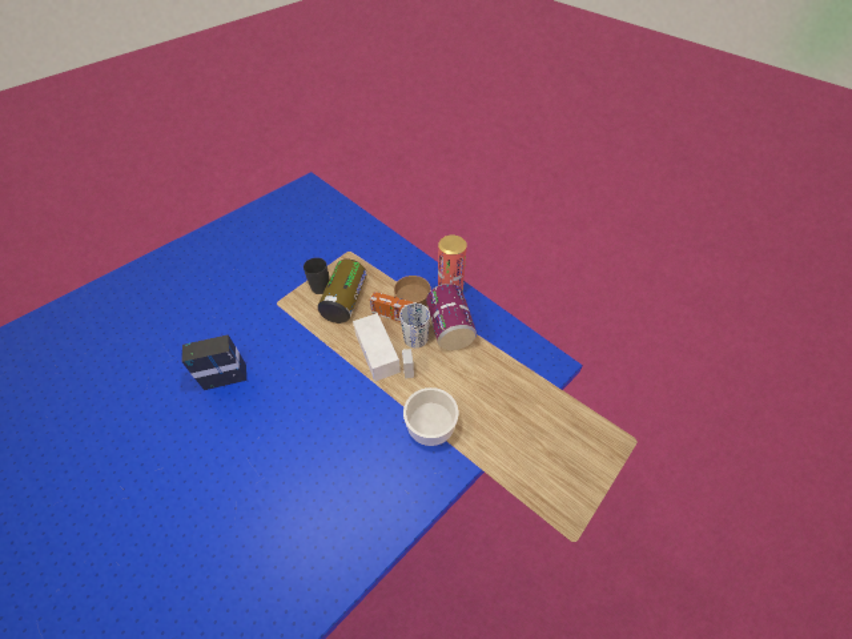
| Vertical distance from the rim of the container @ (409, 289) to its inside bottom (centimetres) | 2.2 |
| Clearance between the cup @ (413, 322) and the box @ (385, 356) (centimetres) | 2.9 |
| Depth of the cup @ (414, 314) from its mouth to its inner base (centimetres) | 6.8 |
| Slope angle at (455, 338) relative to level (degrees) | 90 |
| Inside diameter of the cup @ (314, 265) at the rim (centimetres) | 4.4 |
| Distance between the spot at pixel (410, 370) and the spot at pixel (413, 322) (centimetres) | 11.2 |
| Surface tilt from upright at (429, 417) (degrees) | 90 |
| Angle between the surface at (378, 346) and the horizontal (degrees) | 0 |
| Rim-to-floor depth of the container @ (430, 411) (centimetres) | 3.8 |
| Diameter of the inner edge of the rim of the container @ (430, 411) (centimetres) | 8.0 |
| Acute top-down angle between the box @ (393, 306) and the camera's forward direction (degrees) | 69 |
